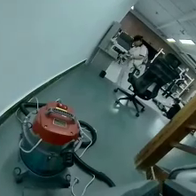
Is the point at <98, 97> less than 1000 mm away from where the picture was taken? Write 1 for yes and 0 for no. 0
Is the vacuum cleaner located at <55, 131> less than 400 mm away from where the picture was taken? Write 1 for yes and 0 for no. 0
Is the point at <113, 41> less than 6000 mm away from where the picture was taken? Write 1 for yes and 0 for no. 1
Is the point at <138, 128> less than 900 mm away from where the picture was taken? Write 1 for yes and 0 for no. 0
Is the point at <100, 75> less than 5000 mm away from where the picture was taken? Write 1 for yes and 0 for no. 1
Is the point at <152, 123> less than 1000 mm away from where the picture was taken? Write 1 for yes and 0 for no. 0
